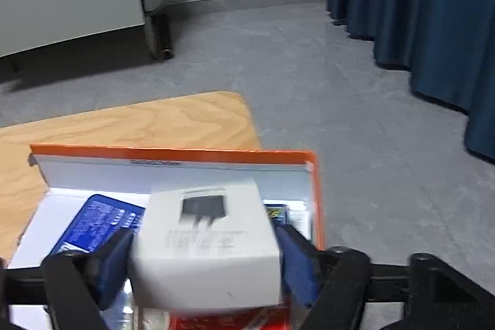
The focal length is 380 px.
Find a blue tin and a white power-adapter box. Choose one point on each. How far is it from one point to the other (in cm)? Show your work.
Blue tin: pixel (99, 224), depth ≈ 23.7 cm
White power-adapter box: pixel (207, 247), depth ≈ 11.4 cm
Gap in the image plane ≈ 7.2 cm
Depth gap = 23.7 − 11.4 = 12.3 cm
Straight-line distance = √(gap in the image plane² + depth gap²) = √(7.2² + 12.3²) = 14.3 cm
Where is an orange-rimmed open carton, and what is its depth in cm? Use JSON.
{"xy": [314, 193], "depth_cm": 22.7}
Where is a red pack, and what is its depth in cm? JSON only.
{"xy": [227, 324], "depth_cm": 14.9}
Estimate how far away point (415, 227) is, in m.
0.676
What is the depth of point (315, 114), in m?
0.993
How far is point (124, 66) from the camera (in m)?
1.303
